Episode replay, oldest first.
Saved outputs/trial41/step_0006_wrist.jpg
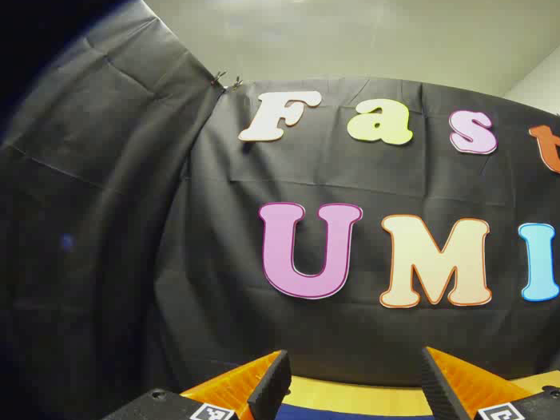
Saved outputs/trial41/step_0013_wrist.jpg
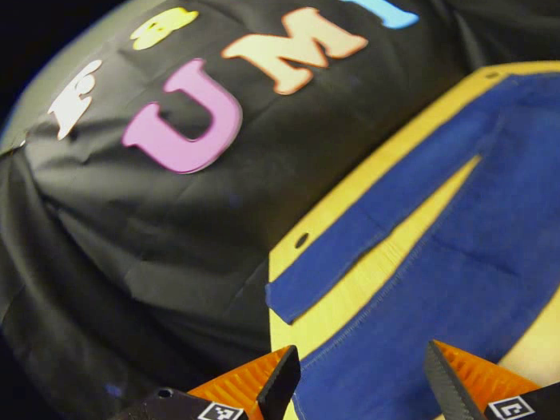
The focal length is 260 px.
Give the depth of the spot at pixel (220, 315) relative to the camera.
0.808 metres
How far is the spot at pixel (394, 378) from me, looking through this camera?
0.182 metres
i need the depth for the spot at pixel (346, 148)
0.704 metres
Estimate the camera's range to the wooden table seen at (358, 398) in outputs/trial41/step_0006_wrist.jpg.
0.503 metres
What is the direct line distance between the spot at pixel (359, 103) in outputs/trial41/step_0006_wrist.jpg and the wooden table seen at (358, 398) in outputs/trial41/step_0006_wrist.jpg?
1.160 metres
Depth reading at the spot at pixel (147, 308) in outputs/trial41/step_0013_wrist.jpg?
0.722 metres
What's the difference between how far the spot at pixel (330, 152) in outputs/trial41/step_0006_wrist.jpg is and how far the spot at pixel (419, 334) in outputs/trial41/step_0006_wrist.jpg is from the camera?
0.298 metres
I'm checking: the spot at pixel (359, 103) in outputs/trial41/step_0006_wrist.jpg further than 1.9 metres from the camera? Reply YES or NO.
NO
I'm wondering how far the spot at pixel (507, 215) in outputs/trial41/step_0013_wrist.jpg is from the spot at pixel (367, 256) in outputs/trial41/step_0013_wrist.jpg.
0.236 metres
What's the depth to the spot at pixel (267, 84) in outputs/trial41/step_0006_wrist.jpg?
1.127 metres
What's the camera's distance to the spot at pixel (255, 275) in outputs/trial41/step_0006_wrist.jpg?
0.762 metres
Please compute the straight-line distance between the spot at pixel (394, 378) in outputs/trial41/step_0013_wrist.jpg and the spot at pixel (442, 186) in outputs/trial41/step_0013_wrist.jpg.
0.335 metres
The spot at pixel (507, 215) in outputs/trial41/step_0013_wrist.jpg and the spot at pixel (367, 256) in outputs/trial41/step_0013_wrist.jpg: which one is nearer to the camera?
the spot at pixel (507, 215) in outputs/trial41/step_0013_wrist.jpg
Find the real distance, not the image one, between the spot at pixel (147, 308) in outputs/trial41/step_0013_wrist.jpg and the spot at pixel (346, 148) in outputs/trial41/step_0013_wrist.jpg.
0.849 metres
